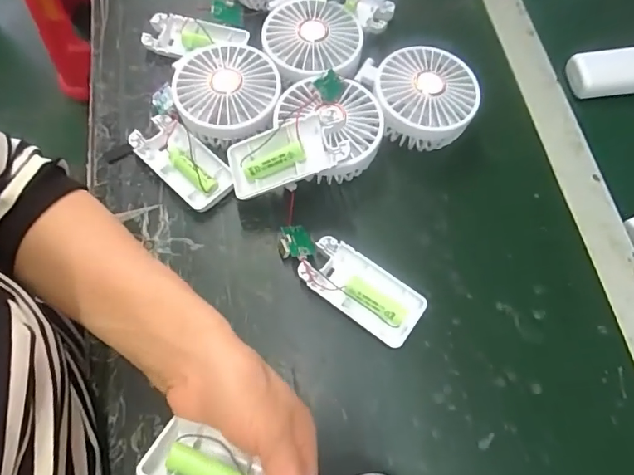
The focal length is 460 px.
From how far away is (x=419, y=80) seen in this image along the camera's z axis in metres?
0.38

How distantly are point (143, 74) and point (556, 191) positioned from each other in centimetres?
38.7

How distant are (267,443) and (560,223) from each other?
0.30 meters

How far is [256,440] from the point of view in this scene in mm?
235

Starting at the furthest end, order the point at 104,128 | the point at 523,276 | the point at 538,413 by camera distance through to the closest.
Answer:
1. the point at 104,128
2. the point at 523,276
3. the point at 538,413

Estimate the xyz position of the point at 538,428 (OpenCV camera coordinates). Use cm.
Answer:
(15.7, 13.6, 32.8)

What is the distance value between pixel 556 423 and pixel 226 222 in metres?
0.29

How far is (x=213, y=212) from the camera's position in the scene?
380 mm

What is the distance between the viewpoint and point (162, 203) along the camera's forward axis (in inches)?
14.87

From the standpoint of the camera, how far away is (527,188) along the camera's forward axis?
1.304 feet

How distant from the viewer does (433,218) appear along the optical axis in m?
0.38

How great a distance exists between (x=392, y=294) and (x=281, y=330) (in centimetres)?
8.6

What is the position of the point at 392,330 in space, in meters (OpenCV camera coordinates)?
(0.055, 0.067, 0.334)

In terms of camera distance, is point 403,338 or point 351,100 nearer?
point 403,338

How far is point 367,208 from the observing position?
381 millimetres

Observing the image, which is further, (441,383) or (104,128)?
(104,128)

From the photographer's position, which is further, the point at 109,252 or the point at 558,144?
the point at 558,144

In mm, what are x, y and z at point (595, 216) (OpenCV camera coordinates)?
(238, -18, 395)

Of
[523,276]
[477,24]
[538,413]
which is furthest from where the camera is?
[477,24]

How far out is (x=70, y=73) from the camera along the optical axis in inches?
47.73

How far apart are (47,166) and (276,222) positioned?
0.17 meters

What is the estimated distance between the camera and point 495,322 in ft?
1.15

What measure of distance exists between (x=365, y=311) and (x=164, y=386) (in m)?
0.14
